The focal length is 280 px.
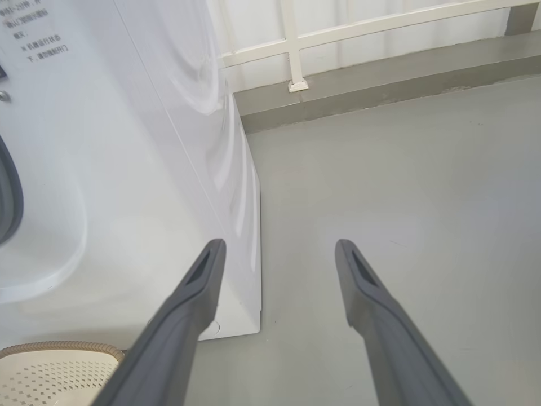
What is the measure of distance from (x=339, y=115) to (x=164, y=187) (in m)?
0.819

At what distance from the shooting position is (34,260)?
0.312 meters

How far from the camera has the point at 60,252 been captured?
0.984 feet

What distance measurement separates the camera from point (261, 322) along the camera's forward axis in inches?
18.36

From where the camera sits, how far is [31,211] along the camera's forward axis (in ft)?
0.870

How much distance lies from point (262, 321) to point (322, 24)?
872 mm

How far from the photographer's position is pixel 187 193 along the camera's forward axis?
0.820 ft

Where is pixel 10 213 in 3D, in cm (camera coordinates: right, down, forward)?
(-25.7, 1.0, 26.4)

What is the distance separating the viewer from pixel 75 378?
38.7 centimetres

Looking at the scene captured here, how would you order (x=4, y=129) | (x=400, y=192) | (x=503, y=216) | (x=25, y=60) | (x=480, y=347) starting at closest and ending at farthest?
(x=25, y=60), (x=4, y=129), (x=480, y=347), (x=503, y=216), (x=400, y=192)

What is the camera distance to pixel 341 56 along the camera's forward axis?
0.985 metres

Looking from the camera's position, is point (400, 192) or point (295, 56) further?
point (295, 56)

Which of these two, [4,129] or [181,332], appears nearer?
[181,332]

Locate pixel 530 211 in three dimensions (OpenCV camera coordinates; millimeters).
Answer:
(491, 16, 501)

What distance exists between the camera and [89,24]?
154 mm

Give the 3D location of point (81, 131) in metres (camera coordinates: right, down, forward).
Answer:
(-0.133, -0.050, 0.192)

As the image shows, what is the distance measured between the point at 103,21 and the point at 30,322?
409 mm

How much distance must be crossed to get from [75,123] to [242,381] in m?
0.397

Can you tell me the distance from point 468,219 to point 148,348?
0.623 metres

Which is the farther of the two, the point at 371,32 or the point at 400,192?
the point at 371,32

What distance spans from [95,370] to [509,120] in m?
1.064

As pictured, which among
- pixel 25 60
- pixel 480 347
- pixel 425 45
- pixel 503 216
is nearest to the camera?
pixel 25 60

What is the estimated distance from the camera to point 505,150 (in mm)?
643
